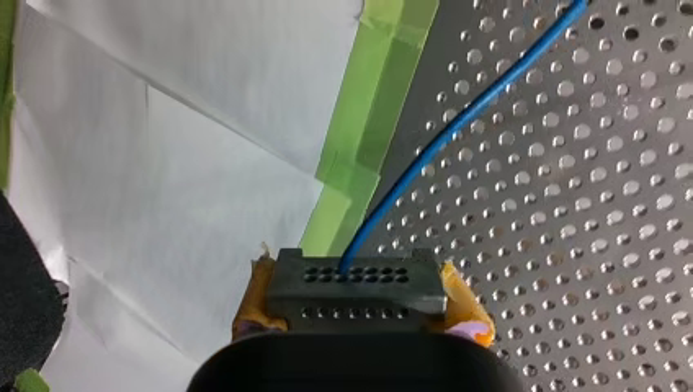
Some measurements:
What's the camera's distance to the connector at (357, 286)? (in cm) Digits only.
11.7

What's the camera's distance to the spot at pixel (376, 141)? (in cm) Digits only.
36.2

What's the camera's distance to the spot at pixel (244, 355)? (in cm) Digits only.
7.8

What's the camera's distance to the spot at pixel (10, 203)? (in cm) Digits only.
58.2

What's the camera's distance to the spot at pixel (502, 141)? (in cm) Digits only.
32.5

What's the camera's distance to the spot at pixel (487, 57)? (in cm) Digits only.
31.8

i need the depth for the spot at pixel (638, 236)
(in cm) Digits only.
30.3

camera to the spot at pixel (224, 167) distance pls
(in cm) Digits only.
43.1

